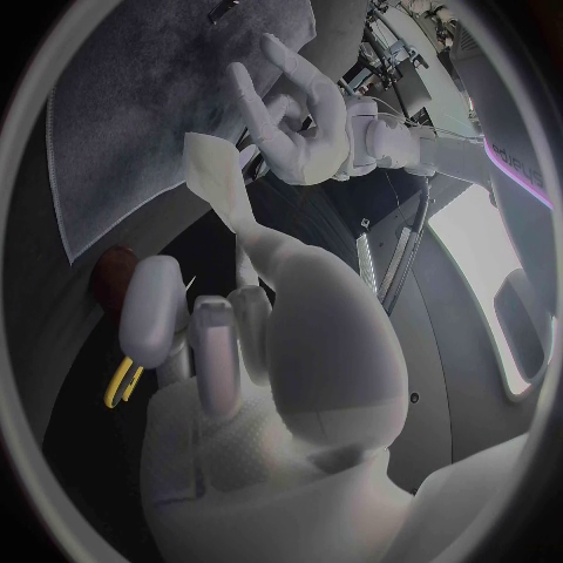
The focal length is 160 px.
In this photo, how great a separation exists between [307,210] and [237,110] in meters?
1.66

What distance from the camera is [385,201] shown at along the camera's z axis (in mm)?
2097

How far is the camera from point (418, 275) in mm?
1326

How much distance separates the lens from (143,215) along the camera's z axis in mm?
181

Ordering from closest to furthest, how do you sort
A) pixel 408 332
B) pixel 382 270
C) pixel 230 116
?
1. pixel 230 116
2. pixel 408 332
3. pixel 382 270

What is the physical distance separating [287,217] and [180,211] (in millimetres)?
1282

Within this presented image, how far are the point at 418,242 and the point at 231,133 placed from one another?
0.81 meters

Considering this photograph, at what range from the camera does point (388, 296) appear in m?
0.64

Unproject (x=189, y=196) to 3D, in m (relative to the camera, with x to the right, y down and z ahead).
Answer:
(-0.181, -0.139, 0.278)

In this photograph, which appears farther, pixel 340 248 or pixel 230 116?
pixel 340 248

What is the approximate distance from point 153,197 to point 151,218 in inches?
1.69

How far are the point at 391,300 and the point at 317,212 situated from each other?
1.47m

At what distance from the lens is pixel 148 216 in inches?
7.65

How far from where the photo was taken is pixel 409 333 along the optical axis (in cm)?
118.8

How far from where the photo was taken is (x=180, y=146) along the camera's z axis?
0.16m

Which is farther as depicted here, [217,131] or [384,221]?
[384,221]

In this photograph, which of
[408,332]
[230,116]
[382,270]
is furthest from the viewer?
[382,270]

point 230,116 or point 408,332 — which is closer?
point 230,116

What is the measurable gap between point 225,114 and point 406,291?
1948mm

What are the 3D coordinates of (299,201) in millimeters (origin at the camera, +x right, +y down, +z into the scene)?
(258, -731, 1715)

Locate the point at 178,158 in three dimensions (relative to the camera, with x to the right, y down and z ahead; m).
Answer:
(-0.141, -0.140, 0.174)

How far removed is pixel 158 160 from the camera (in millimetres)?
142

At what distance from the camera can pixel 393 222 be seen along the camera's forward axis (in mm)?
2048
